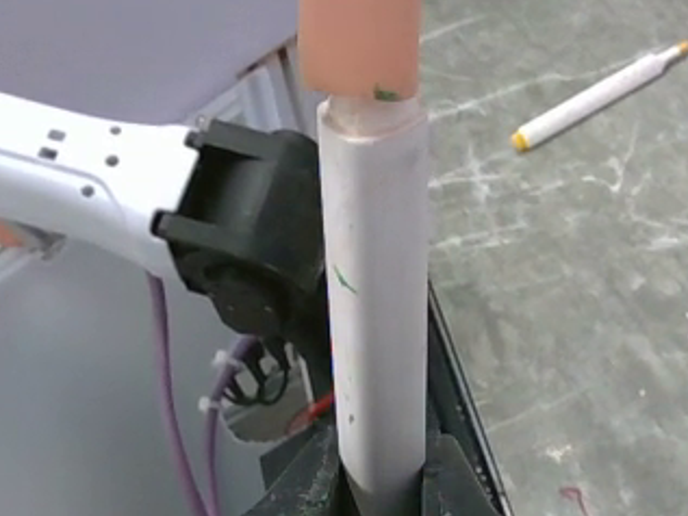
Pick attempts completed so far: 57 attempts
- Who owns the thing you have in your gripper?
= Can't tell from the photo
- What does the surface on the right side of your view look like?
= Grey, with pale scuffs and scratches
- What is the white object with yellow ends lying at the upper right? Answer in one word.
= Marker
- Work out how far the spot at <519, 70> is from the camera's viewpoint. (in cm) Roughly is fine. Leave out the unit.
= 56
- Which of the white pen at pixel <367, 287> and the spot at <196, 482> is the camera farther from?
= spot at <196, 482>
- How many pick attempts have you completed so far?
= 57 attempts
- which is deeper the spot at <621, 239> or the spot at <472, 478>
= spot at <621, 239>
